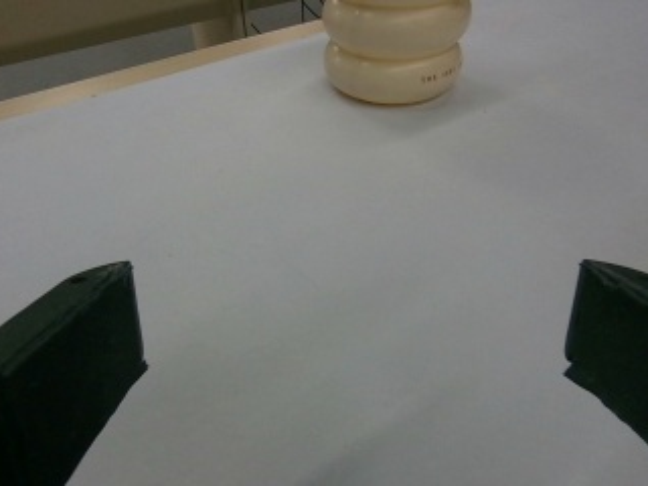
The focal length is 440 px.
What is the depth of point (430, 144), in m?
0.286
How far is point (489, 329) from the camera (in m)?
0.183
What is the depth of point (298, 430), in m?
0.155
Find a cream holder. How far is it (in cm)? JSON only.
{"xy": [393, 49], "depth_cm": 28.8}
